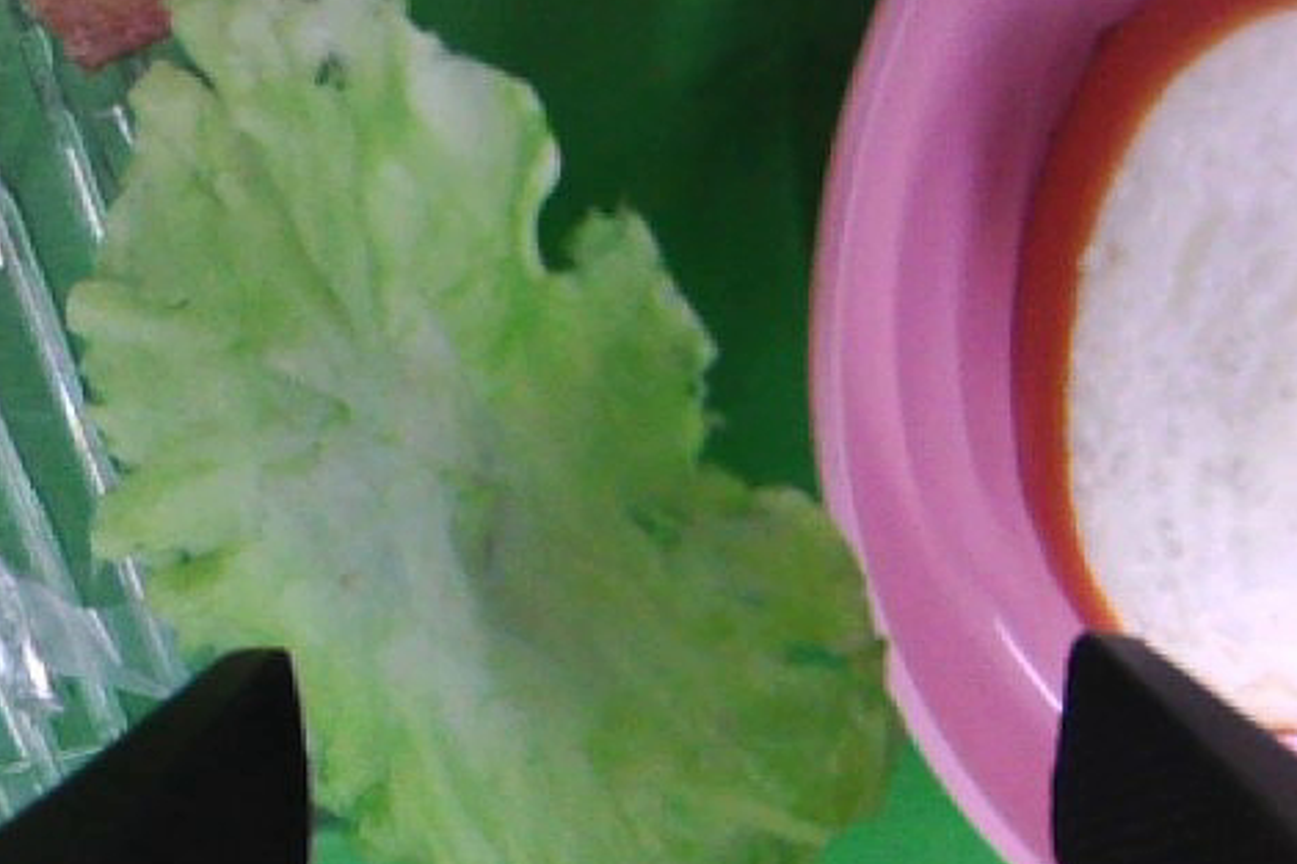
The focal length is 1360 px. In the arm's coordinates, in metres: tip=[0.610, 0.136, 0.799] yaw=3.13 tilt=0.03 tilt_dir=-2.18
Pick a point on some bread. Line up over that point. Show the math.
Bread: pixel (1292, 329)
Spot straight below the gripper: (675, 739)
Error right in the image ≈ 0.071 m
Error up in the image ≈ 0.026 m
Image right, in the arm's axes = (cos(yaw), sin(yaw)) = (cos(3.13), sin(3.13)) = (-1.000, 0.012)
Image up, in the arm's axes = (-sin(yaw), cos(yaw)) = (-0.012, -1.000)
Move = error right × image right + error up × image up = 0.071 × (-1.000, 0.012) + 0.026 × (-0.012, -1.000) = (-0.071, -0.025) m
New position = tip + move = (0.610, 0.136) + (-0.071, -0.025) = (0.539, 0.111) m
Distance to move = √((-0.071)² + (-0.025)²) = 0.075 m
Lined up already (within 0.02 m)? 0.075 ≥ 0.02, so no
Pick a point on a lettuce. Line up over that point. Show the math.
Lettuce: pixel (409, 440)
Spot straight below the gripper: (675, 739)
Error right in the image ≈ -0.025 m
Error up in the image ≈ 0.021 m
Image right, in the arm's axes = (cos(yaw), sin(yaw)) = (cos(3.13), sin(3.13)) = (-1.000, 0.012)
Image up, in the arm's axes = (-sin(yaw), cos(yaw)) = (-0.012, -1.000)
Move = error right × image right + error up × image up = -0.025 × (-1.000, 0.012) + 0.021 × (-0.012, -1.000) = (0.025, -0.021) m
New position = tip + move = (0.610, 0.136) + (0.025, -0.021) = (0.635, 0.115) m
Distance to move = √(0.025² + (-0.021)²) = 0.033 m
Lined up already (within 0.02 m)? 0.033 ≥ 0.02, so no
